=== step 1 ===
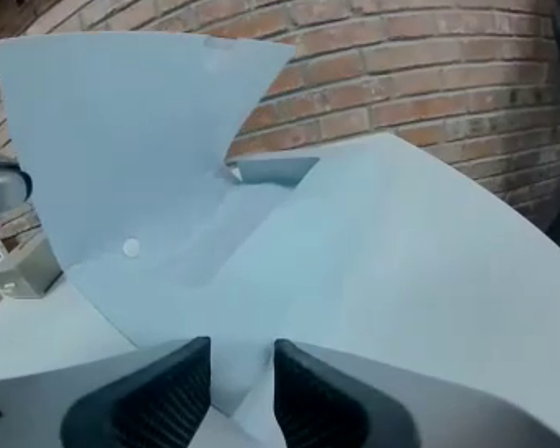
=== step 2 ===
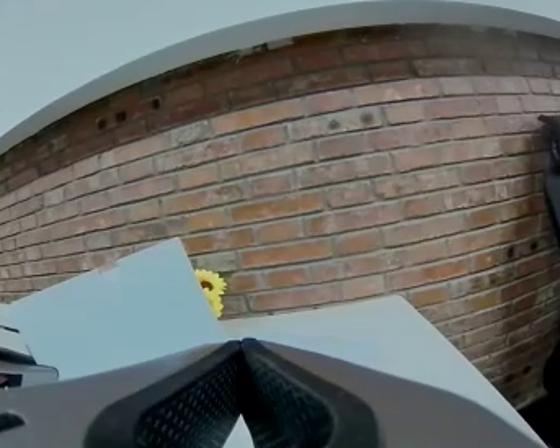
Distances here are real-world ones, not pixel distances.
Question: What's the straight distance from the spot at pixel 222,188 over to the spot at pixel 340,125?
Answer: 32.7 cm

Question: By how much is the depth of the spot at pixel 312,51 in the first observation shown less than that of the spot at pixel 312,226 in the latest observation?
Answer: 16.9 cm

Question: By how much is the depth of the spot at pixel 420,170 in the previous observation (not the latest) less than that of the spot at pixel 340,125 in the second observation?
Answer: 24.2 cm

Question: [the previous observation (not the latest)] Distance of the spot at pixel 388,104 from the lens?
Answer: 48.5 cm

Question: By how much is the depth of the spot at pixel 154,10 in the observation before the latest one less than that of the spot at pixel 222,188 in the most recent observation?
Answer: 23.5 cm

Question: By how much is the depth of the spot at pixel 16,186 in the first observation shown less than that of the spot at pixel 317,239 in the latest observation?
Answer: 50.4 cm

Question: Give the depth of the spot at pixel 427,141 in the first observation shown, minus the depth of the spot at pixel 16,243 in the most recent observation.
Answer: -11.4 cm

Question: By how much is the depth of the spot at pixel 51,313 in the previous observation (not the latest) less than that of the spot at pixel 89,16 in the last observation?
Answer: 17.5 cm

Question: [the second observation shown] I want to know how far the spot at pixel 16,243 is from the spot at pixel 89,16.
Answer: 85.5 cm

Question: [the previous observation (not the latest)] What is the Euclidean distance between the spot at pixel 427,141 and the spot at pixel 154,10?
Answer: 65.3 cm

